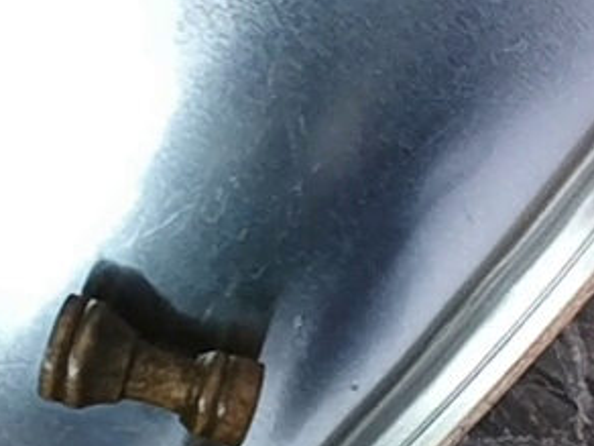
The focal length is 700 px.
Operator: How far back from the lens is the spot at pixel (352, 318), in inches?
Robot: roughly 4.3 inches
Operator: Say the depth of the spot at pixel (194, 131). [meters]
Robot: roughly 0.099 meters
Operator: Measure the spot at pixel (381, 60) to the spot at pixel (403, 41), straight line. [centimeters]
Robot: roughly 0.4 centimeters
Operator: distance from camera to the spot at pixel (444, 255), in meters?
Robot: roughly 0.105 meters
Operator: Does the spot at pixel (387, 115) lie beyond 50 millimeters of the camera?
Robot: yes
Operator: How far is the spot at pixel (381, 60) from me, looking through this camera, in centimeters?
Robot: roughly 9.6 centimeters
